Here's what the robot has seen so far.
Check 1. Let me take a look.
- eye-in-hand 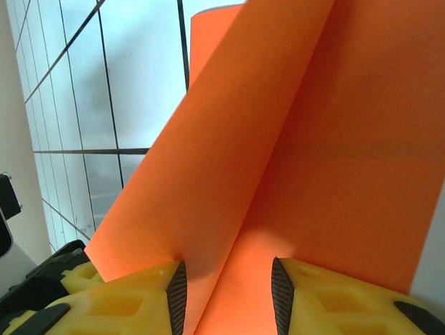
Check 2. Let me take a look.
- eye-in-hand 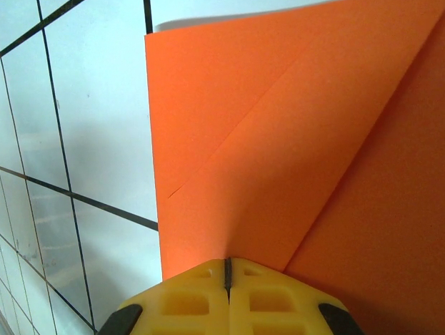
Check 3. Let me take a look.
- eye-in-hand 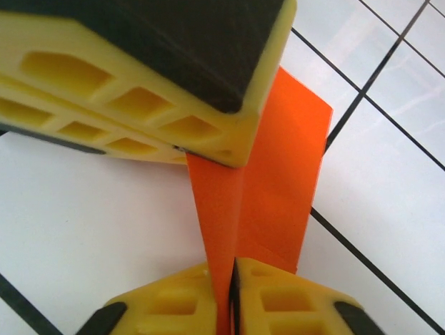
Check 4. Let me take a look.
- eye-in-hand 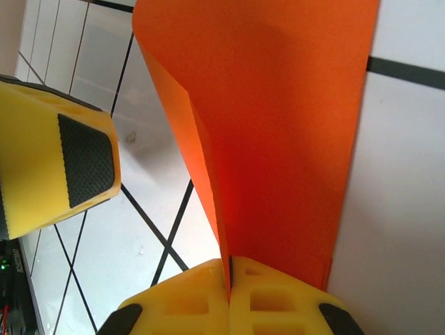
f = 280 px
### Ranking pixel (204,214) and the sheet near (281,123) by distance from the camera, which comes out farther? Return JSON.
{"result": "pixel (204,214)"}

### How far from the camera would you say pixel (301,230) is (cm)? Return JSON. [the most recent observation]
{"result_cm": 8.6}

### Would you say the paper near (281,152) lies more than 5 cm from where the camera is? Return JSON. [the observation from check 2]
{"result": true}

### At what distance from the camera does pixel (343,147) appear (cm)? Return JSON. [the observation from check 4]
{"result_cm": 8.0}

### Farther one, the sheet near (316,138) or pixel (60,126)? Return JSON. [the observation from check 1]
{"result": "pixel (60,126)"}

